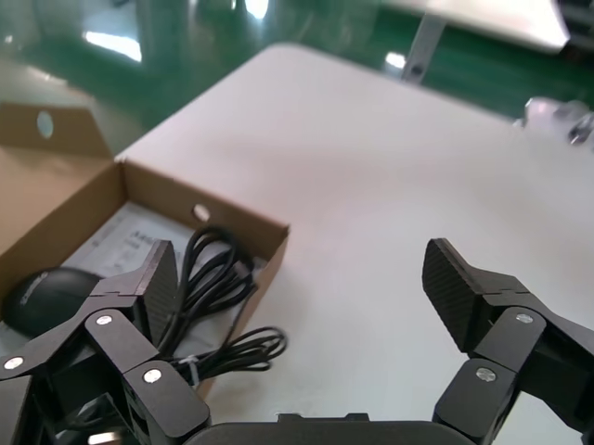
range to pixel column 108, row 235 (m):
0.388
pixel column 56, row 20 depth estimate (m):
2.341
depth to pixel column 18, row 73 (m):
1.896
